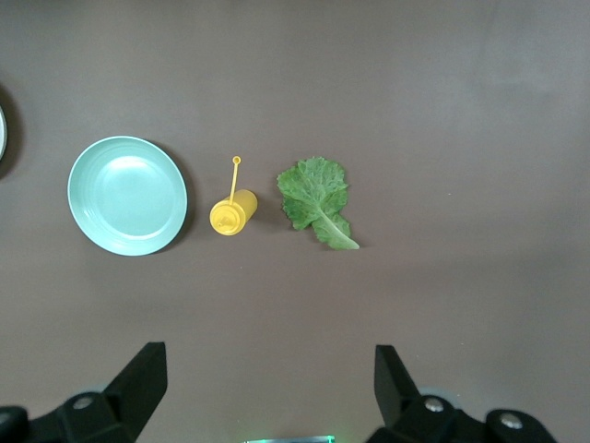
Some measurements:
Q1. If the camera image were accidentally flipped horizontally once, which side of the gripper would the yellow squeeze bottle at (230, 214) be on, left or right?
A1. Right.

Q2. From the camera's view, which way should the gripper move to reach the yellow squeeze bottle at (230, 214): left or right?
A2. Left.

